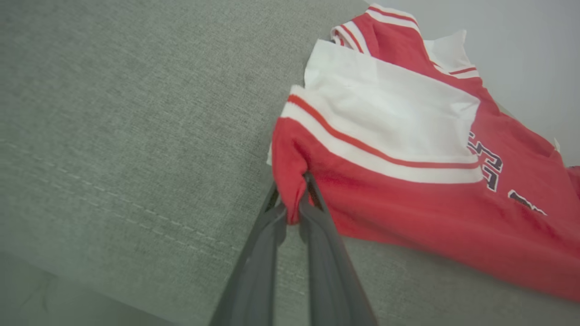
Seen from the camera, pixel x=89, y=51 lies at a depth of eleven centimetres.
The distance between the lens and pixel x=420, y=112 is sixteen centimetres.
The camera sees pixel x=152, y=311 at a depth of ten centimetres.
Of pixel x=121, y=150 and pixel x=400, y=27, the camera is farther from pixel x=400, y=27.
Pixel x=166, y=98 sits twelve centimetres from the camera.
